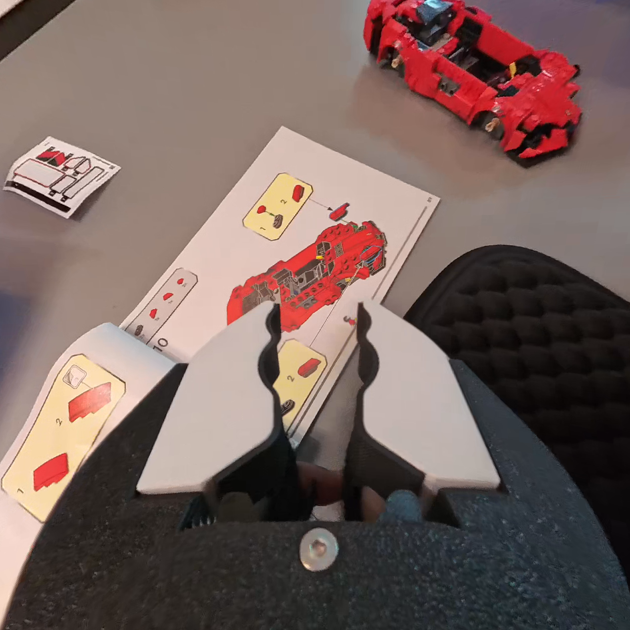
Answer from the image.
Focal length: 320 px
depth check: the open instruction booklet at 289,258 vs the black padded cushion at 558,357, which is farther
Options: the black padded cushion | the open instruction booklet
the open instruction booklet
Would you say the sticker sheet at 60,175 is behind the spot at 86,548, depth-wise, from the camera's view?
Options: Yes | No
Yes
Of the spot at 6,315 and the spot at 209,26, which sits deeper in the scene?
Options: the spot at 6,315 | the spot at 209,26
the spot at 209,26
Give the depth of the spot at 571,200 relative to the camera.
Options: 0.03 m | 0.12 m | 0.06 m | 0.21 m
0.21 m
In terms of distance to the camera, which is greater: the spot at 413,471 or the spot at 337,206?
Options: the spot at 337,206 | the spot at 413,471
the spot at 337,206
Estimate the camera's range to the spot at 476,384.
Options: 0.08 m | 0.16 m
0.08 m
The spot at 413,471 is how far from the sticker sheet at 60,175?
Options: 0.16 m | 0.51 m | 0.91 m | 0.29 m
0.29 m
